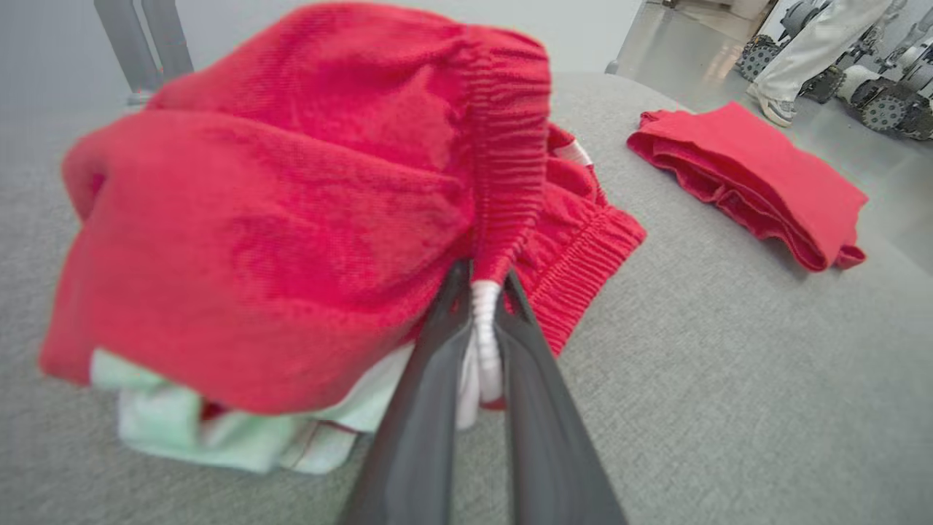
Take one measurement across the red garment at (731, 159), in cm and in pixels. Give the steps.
True size ~ 17.8 cm
Edge pixels: (658, 111), (855, 242)
Size in the image = sqrt((855 - 658)**2 + (242 - 111)**2) = 237 px
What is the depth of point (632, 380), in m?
0.145
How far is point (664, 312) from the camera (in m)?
0.174
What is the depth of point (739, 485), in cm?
12.8
